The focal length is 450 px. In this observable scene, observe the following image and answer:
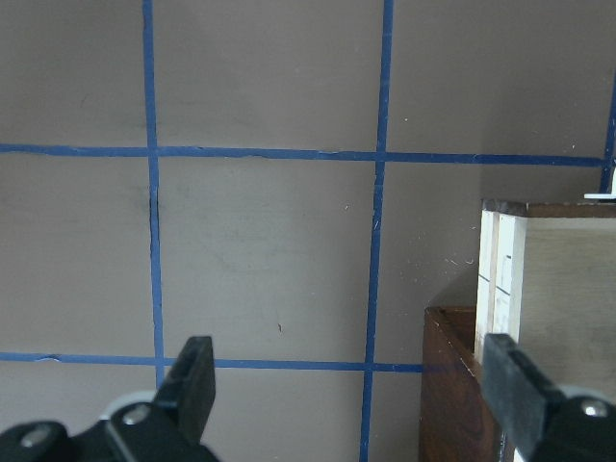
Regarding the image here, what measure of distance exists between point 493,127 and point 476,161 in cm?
3.7

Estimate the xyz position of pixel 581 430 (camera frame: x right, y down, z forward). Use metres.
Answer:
(0.054, 0.041, 0.091)

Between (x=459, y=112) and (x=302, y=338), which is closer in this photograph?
(x=459, y=112)

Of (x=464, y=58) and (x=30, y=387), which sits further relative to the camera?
(x=30, y=387)

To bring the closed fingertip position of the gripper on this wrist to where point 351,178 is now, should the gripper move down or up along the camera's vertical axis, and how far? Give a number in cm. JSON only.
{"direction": "up", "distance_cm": 9.2}

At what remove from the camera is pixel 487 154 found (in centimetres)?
46.6

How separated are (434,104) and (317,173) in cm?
13.8

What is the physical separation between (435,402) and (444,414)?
31 mm

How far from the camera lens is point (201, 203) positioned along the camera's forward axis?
47.6cm

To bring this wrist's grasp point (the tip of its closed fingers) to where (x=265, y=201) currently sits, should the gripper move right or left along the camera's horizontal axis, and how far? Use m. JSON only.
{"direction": "left", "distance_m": 0.065}

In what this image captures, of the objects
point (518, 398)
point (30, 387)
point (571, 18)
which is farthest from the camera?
point (30, 387)

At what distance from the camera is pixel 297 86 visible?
0.455 metres

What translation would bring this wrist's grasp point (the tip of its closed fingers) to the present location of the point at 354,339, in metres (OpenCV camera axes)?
(0.032, 0.083, 0.341)

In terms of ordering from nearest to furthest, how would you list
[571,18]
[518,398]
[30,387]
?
[518,398] → [571,18] → [30,387]

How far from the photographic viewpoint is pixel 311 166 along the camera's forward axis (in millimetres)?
468

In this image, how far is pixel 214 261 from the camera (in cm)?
48.6

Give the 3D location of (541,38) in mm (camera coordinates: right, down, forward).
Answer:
(224, -191, 446)

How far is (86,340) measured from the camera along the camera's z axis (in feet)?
1.650

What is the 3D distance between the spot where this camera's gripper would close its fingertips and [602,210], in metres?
0.224

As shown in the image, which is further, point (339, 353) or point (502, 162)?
point (339, 353)

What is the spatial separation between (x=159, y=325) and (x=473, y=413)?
334 mm

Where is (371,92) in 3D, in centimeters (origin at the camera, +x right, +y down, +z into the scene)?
(5.6, -13.9, 45.5)

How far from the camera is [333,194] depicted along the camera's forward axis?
1.553ft

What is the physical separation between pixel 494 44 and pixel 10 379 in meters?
0.640

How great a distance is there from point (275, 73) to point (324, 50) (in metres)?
0.054

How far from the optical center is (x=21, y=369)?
510 mm

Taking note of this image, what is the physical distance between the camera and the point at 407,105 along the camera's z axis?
45.7cm
